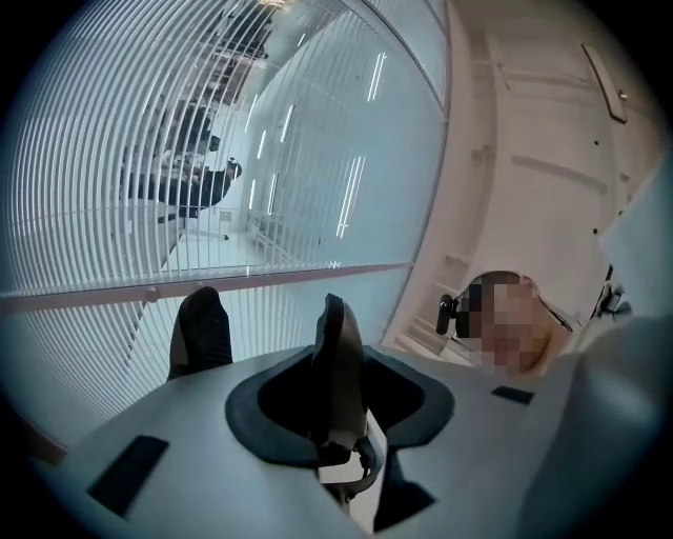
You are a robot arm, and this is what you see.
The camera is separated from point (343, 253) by 58 cm.
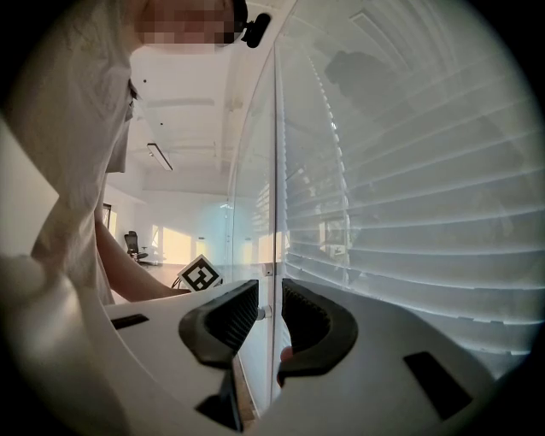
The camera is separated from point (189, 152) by 310 cm.
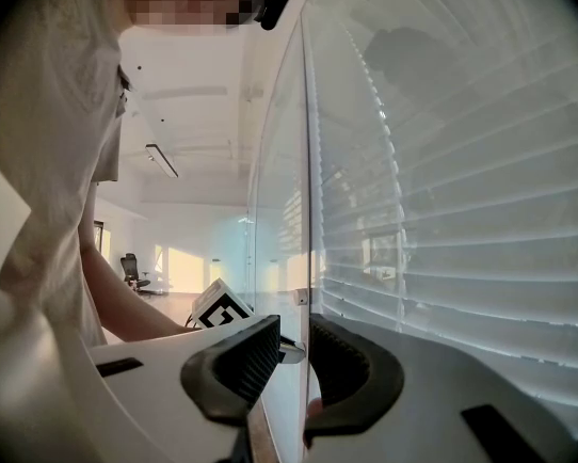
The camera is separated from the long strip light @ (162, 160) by 241 cm.
